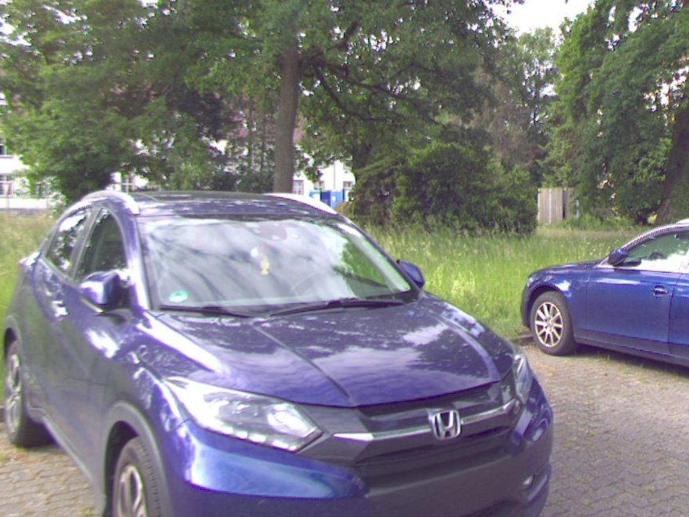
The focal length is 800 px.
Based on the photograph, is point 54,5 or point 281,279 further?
point 54,5

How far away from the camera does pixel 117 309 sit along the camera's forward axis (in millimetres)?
3780

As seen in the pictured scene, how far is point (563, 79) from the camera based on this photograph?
28.9m

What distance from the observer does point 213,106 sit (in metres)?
47.2

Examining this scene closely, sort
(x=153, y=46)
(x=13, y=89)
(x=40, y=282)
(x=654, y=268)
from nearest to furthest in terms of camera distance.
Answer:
(x=40, y=282), (x=654, y=268), (x=153, y=46), (x=13, y=89)

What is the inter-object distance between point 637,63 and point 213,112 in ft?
98.7

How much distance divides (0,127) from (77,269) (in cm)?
4723

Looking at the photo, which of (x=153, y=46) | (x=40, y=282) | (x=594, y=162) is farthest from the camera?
(x=594, y=162)

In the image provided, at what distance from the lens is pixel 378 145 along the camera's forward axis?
99.6ft

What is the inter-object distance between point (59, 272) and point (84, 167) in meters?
45.9

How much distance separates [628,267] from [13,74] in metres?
46.9

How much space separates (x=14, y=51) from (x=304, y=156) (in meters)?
16.2

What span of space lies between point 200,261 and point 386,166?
1073 inches

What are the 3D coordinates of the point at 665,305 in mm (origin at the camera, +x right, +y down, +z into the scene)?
(2783, 416, 6619)

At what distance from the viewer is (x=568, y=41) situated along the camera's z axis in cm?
3042

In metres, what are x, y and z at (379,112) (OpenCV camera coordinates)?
(1.32, -5.20, 29.62)

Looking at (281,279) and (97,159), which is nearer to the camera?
(281,279)

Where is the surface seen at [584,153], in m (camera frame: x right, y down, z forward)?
(7.86, -3.31, 25.18)

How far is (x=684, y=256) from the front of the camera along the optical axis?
654 centimetres

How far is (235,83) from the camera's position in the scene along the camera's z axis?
1136 inches

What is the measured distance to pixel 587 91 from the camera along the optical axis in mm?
29017

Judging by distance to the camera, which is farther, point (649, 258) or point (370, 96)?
point (370, 96)

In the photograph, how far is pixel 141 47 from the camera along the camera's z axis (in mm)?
22818
